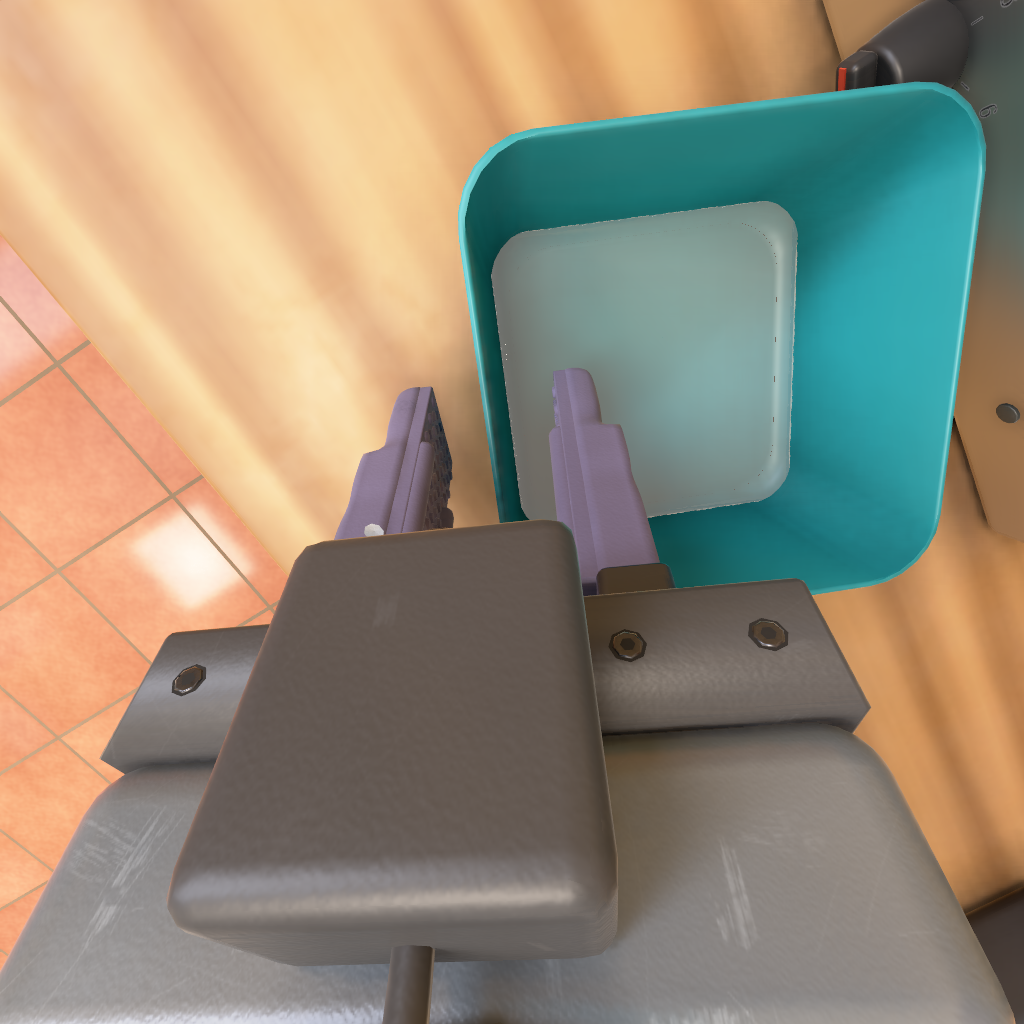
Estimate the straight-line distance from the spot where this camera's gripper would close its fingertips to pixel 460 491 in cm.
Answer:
6.4

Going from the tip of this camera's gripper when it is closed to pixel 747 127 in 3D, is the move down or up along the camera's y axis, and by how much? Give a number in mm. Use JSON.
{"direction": "up", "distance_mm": 67}

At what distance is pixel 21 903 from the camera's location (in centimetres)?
133.7

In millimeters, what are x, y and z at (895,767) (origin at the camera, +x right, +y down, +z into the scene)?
(202, 135, 277)

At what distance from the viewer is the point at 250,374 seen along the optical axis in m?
0.20

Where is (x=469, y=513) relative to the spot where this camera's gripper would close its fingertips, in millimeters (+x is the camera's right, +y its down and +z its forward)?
(-14, 28, 62)

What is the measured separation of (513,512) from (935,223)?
5.56 inches

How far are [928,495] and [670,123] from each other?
127mm

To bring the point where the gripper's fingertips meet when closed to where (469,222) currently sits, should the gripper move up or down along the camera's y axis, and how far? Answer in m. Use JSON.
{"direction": "up", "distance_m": 0.043}

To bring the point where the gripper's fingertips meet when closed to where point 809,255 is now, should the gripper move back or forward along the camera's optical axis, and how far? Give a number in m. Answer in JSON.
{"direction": "forward", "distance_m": 0.029}

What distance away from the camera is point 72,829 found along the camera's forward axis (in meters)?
1.28

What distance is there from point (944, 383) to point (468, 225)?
13.6 cm

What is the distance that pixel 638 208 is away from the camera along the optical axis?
6.90 inches

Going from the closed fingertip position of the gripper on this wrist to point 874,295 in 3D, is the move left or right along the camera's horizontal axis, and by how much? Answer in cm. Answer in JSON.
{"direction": "right", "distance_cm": 11.6}

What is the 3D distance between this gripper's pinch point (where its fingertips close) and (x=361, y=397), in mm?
72

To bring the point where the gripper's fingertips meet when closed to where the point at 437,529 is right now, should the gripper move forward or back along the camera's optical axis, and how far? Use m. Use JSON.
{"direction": "back", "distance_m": 0.097}

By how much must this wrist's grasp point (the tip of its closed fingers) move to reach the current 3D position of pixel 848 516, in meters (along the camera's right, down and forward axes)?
(0.121, 0.029, 0.028)

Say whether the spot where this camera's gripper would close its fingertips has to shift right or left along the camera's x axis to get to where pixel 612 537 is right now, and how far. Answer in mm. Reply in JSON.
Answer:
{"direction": "right", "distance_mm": 22}

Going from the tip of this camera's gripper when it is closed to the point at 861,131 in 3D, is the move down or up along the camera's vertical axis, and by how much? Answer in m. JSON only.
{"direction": "up", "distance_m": 0.073}

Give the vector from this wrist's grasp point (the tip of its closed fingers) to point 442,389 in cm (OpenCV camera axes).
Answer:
(-2.3, -2.0, 4.6)
